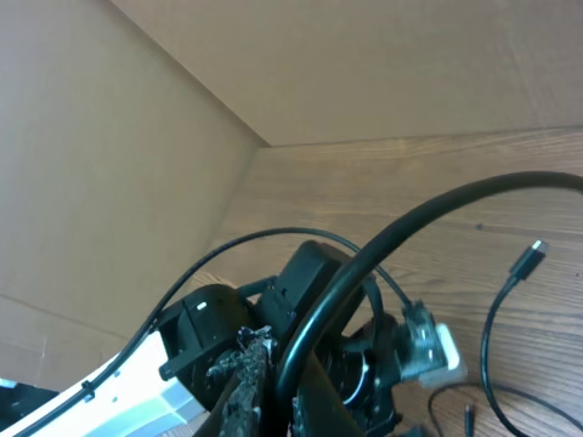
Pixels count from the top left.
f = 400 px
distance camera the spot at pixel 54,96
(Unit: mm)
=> 776 mm
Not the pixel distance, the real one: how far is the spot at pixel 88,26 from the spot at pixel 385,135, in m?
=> 0.651 m
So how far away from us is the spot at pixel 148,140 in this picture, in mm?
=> 916 mm
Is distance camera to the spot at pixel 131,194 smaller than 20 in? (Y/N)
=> N
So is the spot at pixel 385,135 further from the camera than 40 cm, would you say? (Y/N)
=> Y
